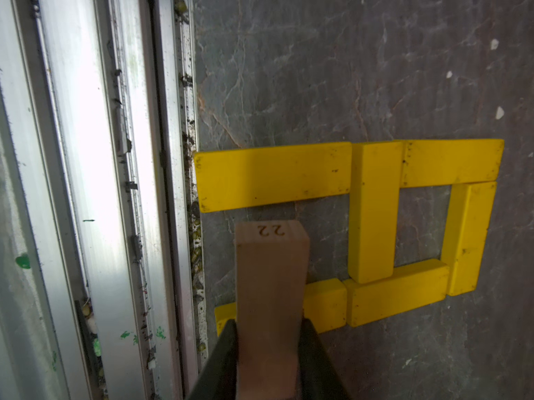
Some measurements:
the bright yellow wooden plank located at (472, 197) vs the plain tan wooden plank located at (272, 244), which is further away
The bright yellow wooden plank is the more distant one.
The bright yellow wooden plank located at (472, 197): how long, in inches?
Best guess, 3.5 inches.
